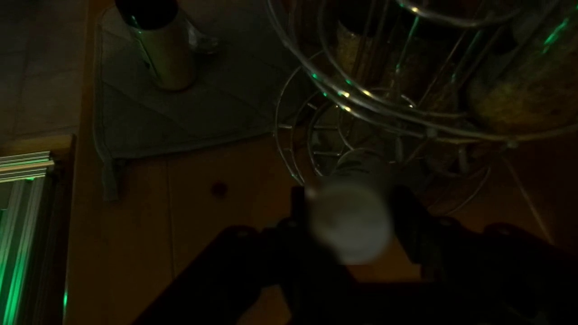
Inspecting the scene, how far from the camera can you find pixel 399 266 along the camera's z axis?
260 mm

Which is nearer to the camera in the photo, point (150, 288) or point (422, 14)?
point (422, 14)

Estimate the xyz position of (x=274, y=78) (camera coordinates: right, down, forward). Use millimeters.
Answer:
(-16, -88, 335)

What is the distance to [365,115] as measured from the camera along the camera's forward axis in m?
0.156

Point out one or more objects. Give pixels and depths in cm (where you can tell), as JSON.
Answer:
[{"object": "grey mat", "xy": [180, 122], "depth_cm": 30.9}, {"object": "white container", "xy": [355, 226]}, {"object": "dark-lidded jar", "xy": [166, 58], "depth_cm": 28.5}]

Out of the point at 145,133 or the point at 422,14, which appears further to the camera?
the point at 145,133

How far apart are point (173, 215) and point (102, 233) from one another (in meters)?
0.057

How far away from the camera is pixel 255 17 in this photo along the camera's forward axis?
37.1cm

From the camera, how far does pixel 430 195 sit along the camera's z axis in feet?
0.924

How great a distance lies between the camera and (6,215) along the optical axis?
37.1 centimetres

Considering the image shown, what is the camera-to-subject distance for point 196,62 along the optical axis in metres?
0.338

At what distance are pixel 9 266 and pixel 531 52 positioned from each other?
46.5 centimetres

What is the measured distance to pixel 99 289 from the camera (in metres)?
0.250

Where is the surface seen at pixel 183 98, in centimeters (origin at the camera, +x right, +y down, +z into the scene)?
(-10.4, -6.4, 32.0)

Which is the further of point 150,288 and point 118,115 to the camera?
point 118,115

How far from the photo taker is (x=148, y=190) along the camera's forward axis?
0.934ft

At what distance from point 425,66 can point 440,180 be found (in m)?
0.098
